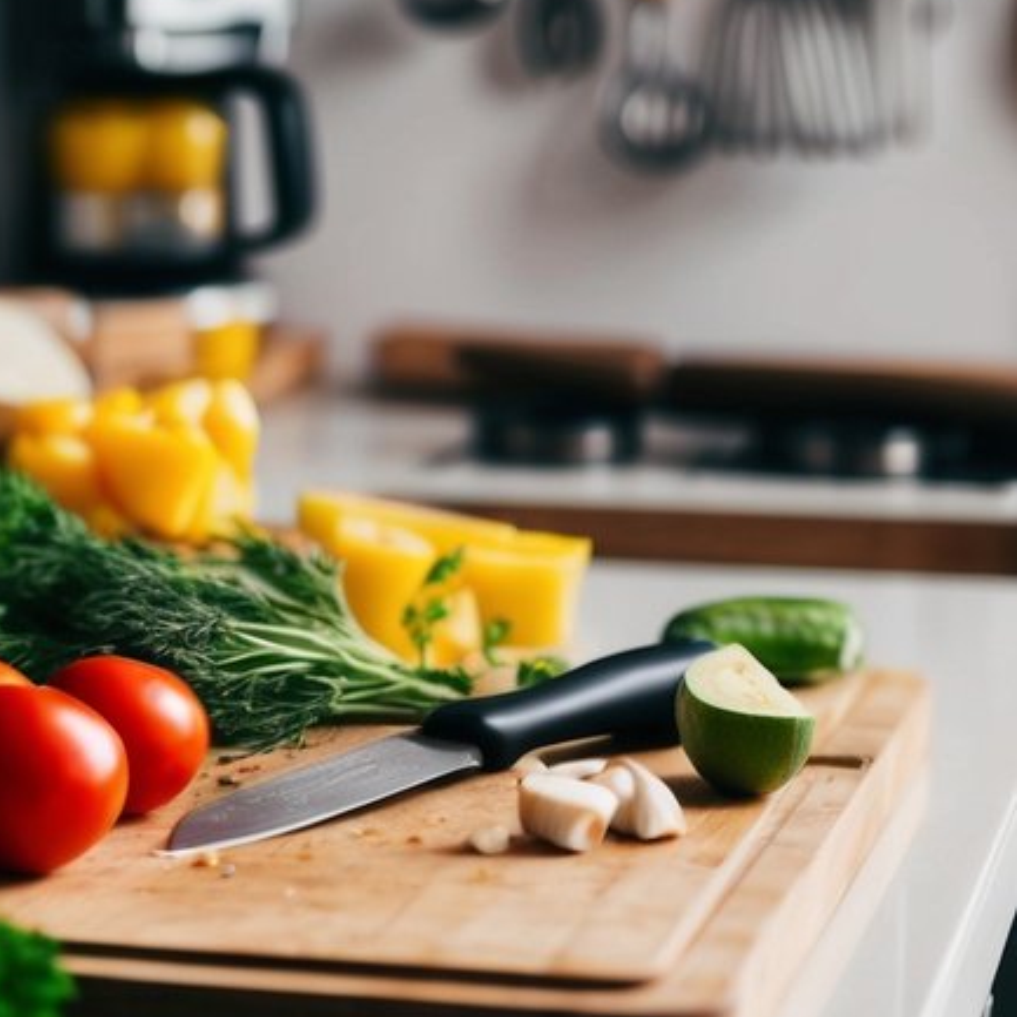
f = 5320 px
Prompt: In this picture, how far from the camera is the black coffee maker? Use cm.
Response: 315

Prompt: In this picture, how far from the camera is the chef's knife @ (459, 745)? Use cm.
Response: 213

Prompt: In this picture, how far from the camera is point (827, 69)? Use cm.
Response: 318

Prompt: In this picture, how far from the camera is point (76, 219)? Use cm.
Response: 314

